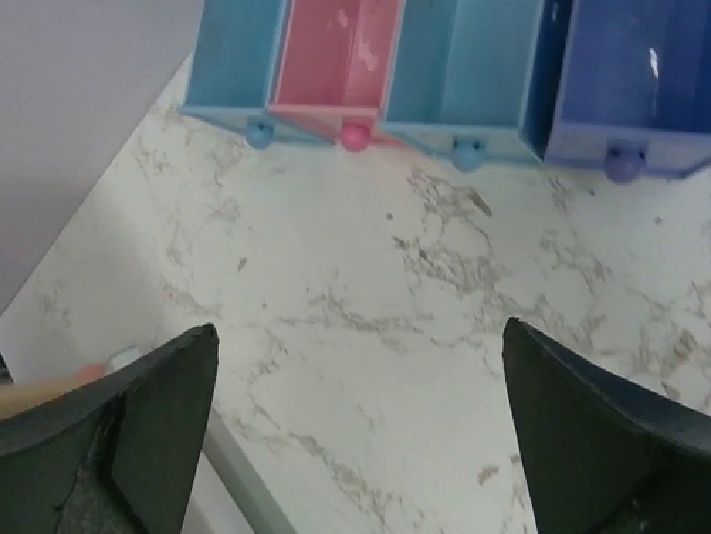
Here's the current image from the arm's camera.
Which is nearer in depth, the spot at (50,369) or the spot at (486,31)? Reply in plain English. The spot at (486,31) is the nearer one.
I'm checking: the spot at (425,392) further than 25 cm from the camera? Yes.
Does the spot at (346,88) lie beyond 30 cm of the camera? Yes.
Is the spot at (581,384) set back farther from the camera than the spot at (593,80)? No.
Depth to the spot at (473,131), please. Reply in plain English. Roughly 26.3 cm.
